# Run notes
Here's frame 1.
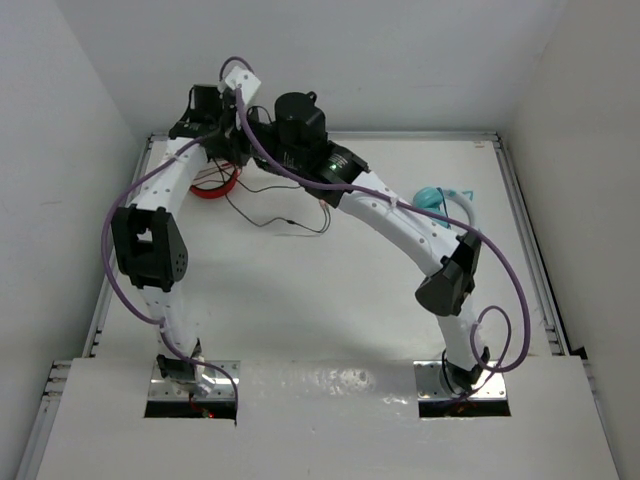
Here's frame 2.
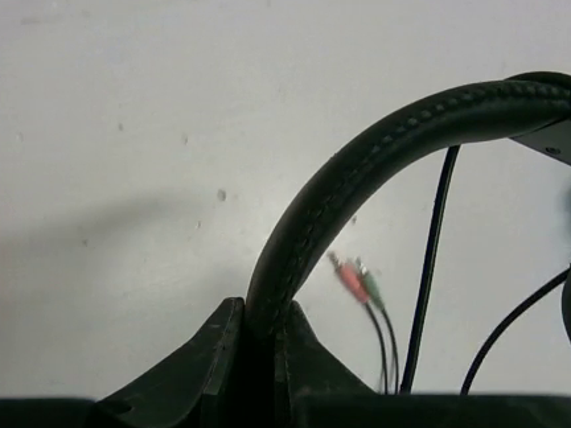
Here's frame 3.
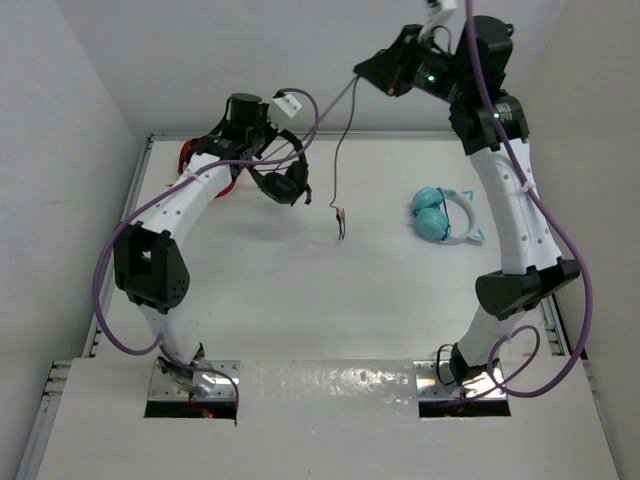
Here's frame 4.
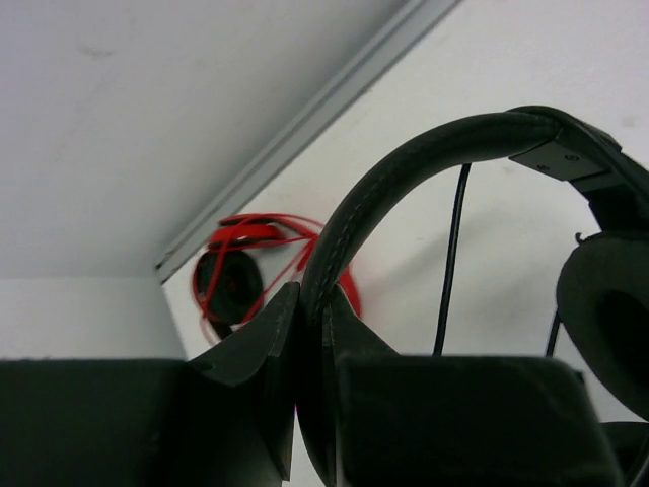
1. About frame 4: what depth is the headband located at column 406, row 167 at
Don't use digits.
five inches
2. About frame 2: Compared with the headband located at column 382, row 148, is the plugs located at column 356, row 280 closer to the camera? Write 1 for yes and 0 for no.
0
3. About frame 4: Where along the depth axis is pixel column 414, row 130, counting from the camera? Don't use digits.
fifteen inches
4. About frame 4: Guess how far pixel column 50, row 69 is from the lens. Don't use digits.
thirteen inches
